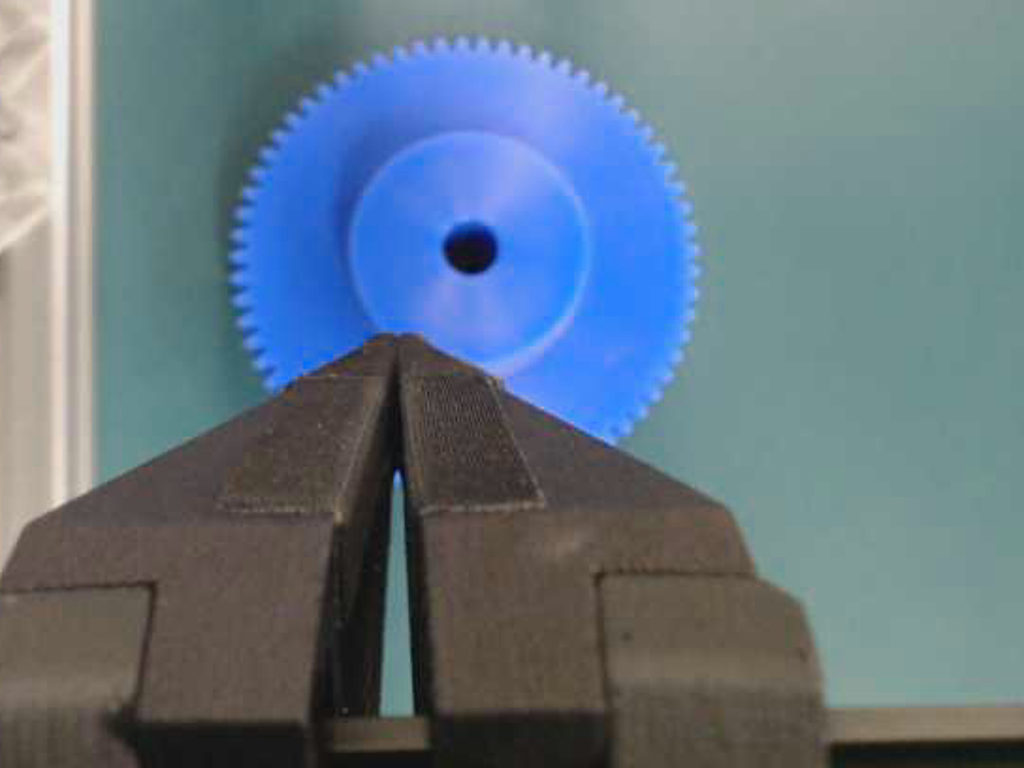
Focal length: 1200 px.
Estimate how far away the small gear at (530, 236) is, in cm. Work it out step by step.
Actual size ≈ 10.2 cm
Edge pixels: (242, 193), (694, 262)
Apparent size = sqrt((694 - 242)^2 + (262 - 193)^2) = 457 px
Depth = focal length * actual size / apparent size = 1200 * 10.2 / 457 = 26.8 cm
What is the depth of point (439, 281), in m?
0.256
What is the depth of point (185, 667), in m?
0.083
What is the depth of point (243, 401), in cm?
27.3
